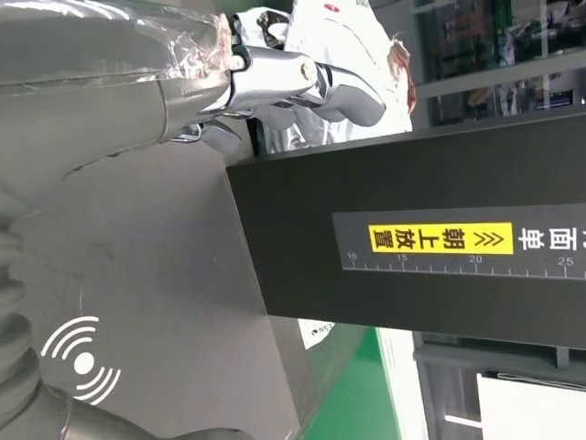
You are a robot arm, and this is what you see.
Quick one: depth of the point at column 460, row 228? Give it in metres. About 0.238 metres.
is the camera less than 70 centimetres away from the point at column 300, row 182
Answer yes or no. Yes.
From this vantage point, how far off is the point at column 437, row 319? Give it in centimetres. About 26.8 centimetres.
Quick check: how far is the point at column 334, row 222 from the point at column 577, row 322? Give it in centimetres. About 15.3 centimetres.
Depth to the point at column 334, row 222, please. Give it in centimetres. About 28.2 centimetres.
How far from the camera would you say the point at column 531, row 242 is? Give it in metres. About 0.221 metres.
